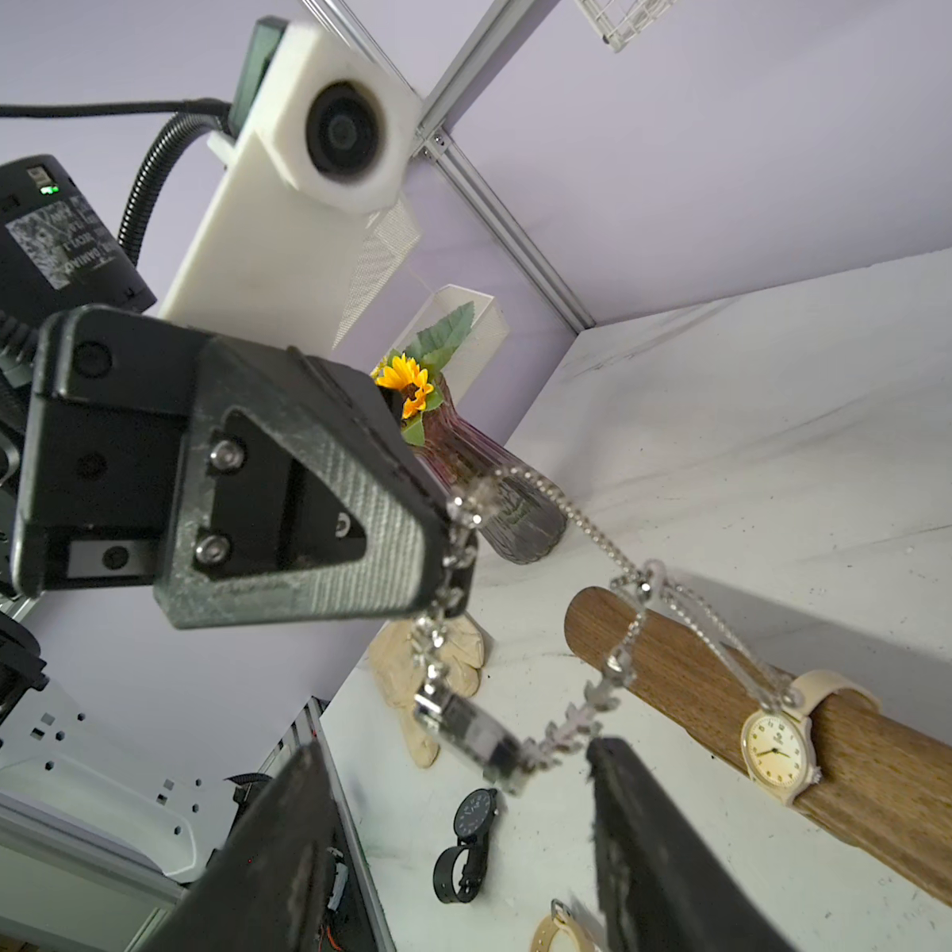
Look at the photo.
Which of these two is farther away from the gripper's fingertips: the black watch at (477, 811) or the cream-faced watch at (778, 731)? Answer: the black watch
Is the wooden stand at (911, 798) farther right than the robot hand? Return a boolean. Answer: true
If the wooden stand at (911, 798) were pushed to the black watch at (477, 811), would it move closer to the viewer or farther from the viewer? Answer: farther
